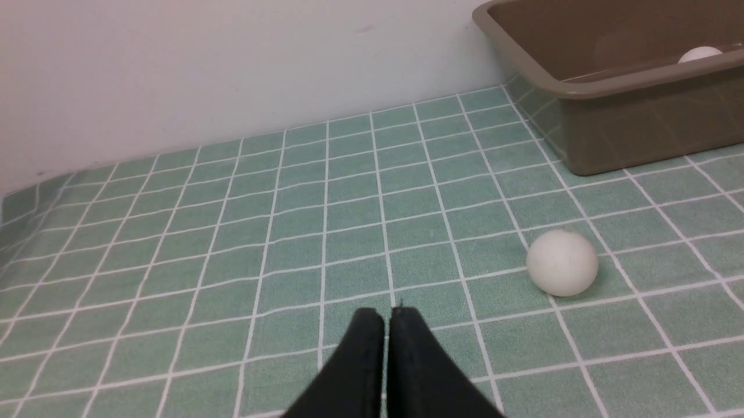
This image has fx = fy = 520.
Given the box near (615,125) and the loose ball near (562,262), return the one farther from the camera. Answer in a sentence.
Between the box near (615,125) and the loose ball near (562,262), the one lying at greater depth is the box.
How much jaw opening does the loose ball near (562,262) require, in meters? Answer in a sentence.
The real-world width of the loose ball near (562,262) is close to 0.04 m.
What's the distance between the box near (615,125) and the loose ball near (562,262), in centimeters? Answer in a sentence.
The real-world distance between the box near (615,125) and the loose ball near (562,262) is approximately 13 cm.
